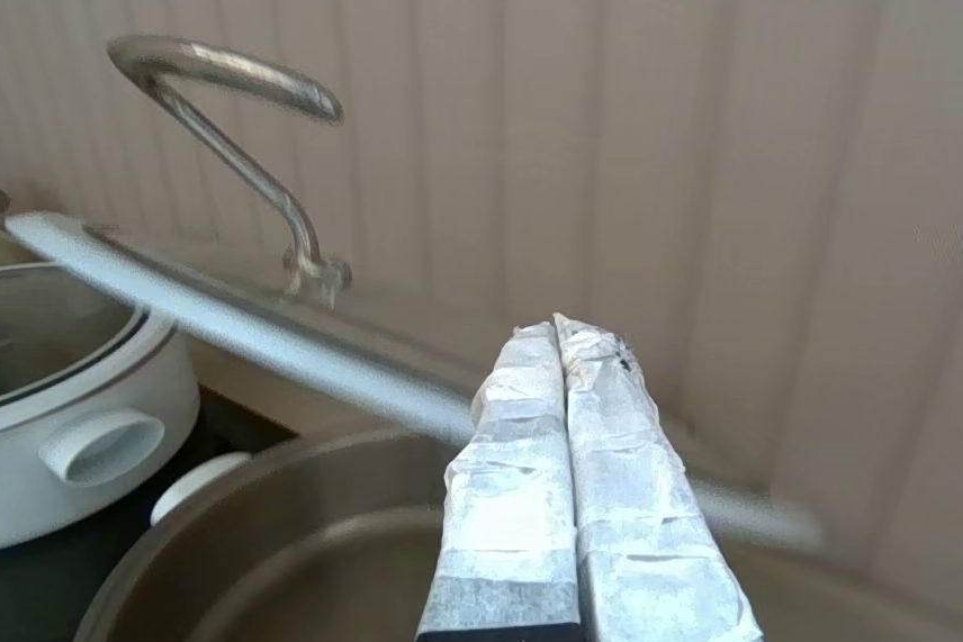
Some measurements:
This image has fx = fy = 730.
<question>Compared with 3 cm, is the handle narrower? Yes or no?</question>
<answer>no</answer>
<question>Given the location of the pot at [0, 409], what camera-frame translation (left/right, up/down, forward/back) would bring the handle at [100, 446] to it? Round it.</question>
<answer>left by 5 cm; up by 3 cm; back by 3 cm</answer>
